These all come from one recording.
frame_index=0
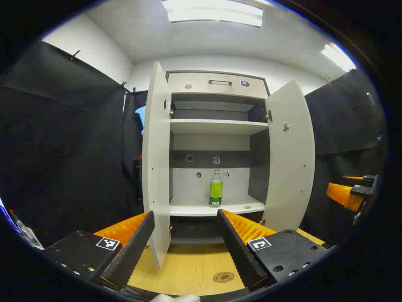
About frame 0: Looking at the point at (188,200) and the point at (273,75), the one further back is the point at (273,75).
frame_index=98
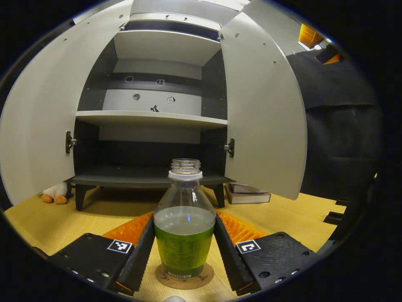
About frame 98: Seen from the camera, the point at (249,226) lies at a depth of 101 mm.
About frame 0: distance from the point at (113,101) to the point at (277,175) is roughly 1195 mm
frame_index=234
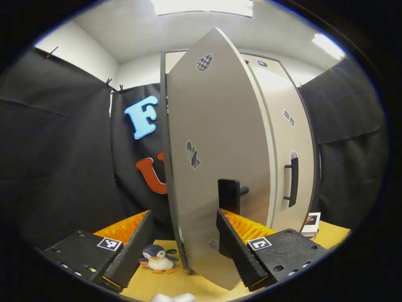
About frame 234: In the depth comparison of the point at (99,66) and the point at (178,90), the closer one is the point at (178,90).
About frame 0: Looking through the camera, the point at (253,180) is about 757 mm away.
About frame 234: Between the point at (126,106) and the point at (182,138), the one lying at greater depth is the point at (126,106).
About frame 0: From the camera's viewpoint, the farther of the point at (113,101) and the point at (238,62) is the point at (238,62).
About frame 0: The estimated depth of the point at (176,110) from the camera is 769 mm.
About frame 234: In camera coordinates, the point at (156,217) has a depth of 839 mm.
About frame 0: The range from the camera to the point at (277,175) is 501 mm.
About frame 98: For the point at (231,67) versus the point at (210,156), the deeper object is the point at (210,156).
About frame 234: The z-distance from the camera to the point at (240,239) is 77 mm.
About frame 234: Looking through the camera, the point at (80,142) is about 507 mm away.
